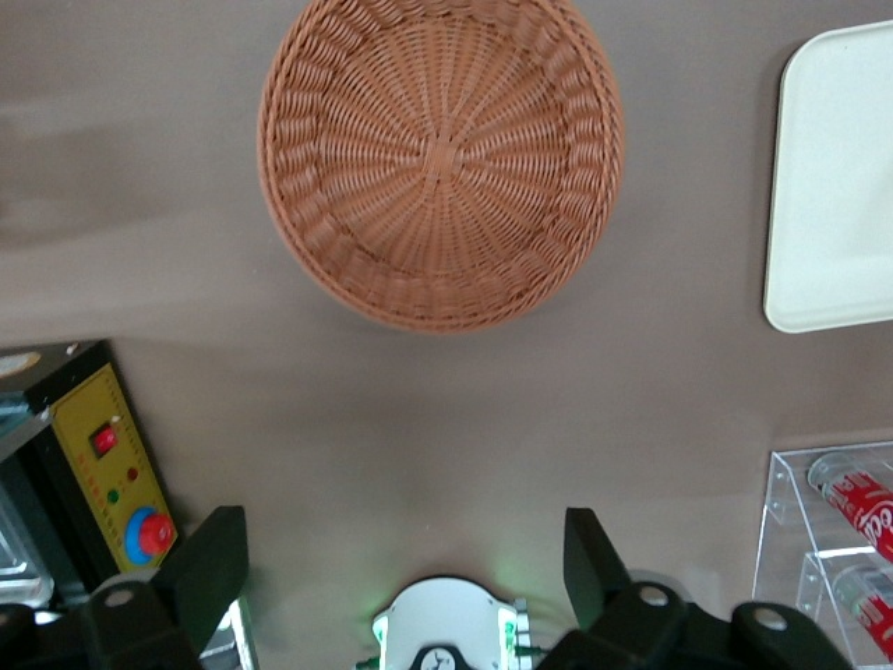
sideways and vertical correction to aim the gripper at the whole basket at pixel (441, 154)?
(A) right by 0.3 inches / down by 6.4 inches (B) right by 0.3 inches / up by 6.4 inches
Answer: B
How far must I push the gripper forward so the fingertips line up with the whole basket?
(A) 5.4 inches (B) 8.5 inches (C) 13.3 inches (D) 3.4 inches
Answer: C
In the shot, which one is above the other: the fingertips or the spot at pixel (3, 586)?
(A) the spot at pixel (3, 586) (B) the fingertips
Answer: B
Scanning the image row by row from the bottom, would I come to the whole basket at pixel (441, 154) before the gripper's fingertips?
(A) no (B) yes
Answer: A
